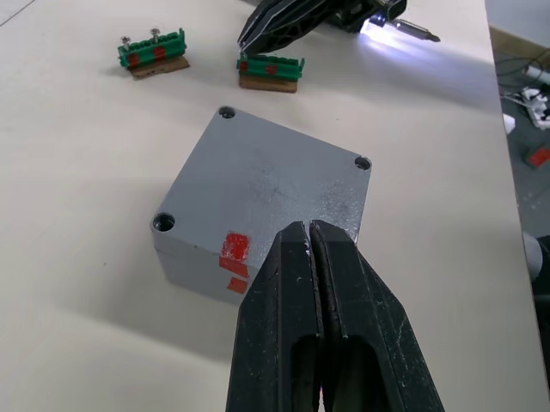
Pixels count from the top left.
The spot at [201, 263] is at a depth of 129 mm.
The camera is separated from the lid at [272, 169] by 142 mm.
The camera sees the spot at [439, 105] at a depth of 272 mm.
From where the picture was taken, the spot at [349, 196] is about 135 mm away.
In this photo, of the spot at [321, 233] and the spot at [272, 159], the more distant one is the spot at [272, 159].
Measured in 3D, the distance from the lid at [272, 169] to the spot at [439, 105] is 198 mm.
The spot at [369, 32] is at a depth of 312 mm.
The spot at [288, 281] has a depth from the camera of 67 mm.
